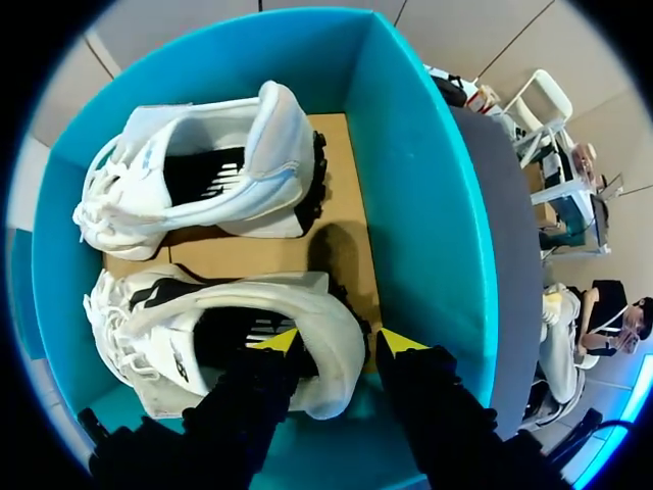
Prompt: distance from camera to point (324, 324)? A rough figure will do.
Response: About 93 mm.

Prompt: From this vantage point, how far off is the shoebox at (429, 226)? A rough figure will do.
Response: About 104 mm.

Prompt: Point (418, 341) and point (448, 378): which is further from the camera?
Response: Point (418, 341).

